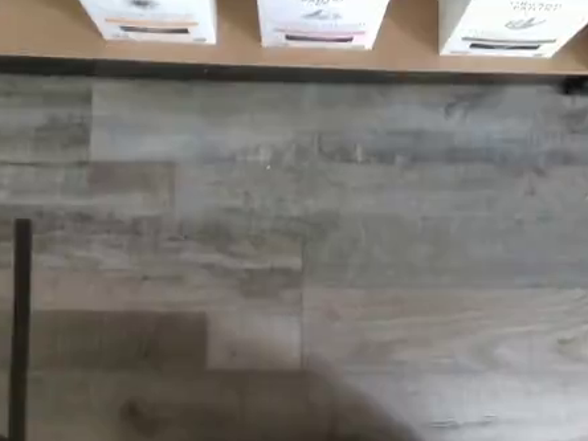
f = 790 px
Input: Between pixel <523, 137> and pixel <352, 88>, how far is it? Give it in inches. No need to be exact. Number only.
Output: 8
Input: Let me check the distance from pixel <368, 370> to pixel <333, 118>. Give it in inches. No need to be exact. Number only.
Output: 11
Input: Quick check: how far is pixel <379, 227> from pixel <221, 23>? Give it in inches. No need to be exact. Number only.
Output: 11
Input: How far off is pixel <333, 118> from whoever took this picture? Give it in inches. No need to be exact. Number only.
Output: 37
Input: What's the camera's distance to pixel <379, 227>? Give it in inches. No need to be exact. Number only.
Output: 36
